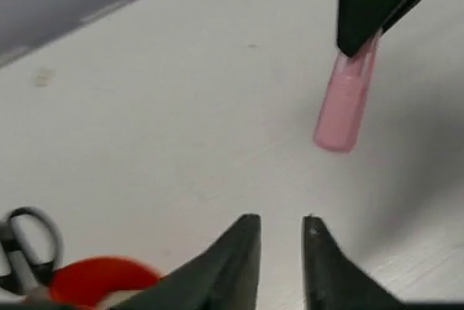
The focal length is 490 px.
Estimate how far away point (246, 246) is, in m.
0.115
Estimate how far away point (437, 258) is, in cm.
42.0
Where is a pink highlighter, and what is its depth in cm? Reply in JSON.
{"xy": [338, 124], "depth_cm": 29.2}
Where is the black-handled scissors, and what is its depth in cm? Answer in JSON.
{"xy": [29, 277], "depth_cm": 34.8}
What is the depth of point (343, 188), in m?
0.464
